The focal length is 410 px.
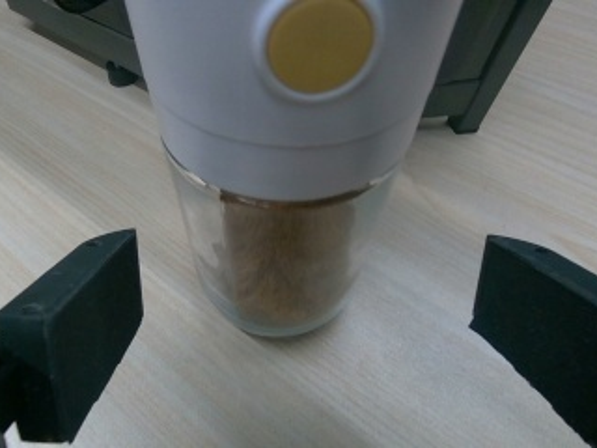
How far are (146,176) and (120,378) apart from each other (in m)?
0.06

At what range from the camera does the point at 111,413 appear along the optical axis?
8.0 cm

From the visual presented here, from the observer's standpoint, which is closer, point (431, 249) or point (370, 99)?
point (370, 99)

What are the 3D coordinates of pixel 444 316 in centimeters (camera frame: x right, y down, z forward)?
(3.4, 2.2, 9.8)

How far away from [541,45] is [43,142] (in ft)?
0.66

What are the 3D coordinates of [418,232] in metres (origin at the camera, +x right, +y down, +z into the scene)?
(0.032, 0.002, 0.113)

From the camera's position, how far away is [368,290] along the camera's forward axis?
0.332ft

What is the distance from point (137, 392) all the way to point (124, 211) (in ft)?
0.17

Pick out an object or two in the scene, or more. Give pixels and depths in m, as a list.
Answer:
- white-capped spice jar (286, 187): 0.052 m
- plain yellow disc (319, 43): 0.038 m

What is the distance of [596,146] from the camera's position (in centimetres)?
14.0

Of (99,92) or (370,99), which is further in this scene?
(99,92)

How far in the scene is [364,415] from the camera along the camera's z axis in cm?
8.4

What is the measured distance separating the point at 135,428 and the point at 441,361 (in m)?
0.07

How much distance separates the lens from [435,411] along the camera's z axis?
0.279 feet

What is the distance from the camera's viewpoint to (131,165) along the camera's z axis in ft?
0.41

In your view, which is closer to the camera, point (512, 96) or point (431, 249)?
point (431, 249)

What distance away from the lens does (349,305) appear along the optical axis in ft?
0.32

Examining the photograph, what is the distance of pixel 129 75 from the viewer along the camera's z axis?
0.481ft
